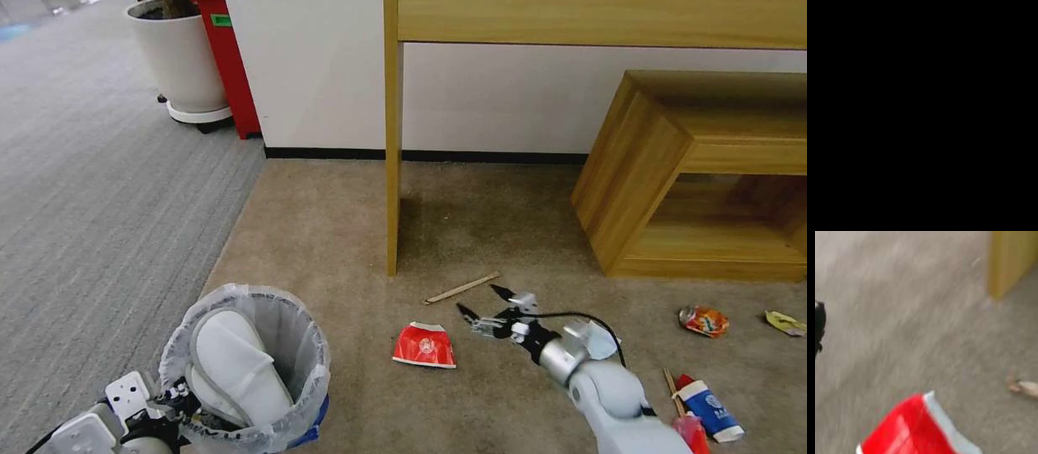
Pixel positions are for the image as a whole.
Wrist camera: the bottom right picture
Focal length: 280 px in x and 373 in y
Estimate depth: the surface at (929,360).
37 cm.

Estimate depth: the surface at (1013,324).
39 cm.

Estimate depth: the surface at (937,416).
26 cm.

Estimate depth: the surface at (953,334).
39 cm.

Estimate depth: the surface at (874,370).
37 cm.

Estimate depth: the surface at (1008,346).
37 cm.

